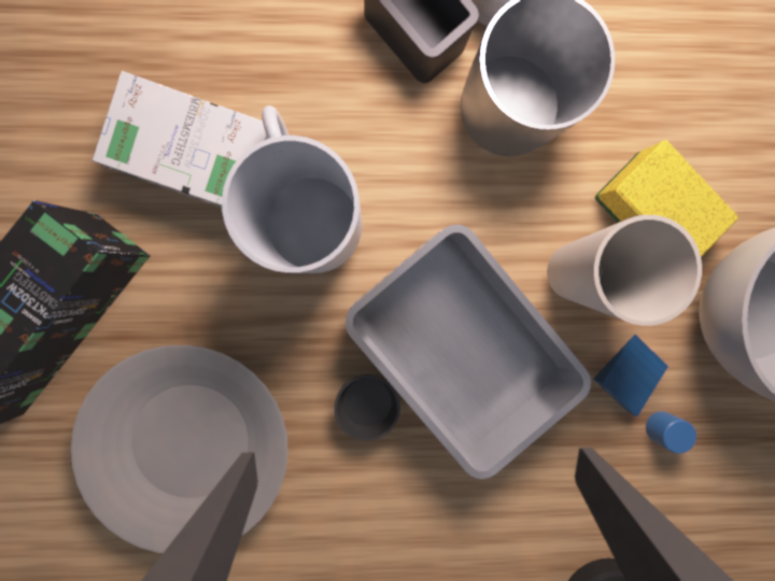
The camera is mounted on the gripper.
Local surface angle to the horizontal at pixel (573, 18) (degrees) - 89 deg
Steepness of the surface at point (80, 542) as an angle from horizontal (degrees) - 0 deg
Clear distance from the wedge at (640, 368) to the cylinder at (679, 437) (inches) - 0.8 inches
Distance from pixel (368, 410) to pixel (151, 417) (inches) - 7.5 inches
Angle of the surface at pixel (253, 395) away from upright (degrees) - 59 deg
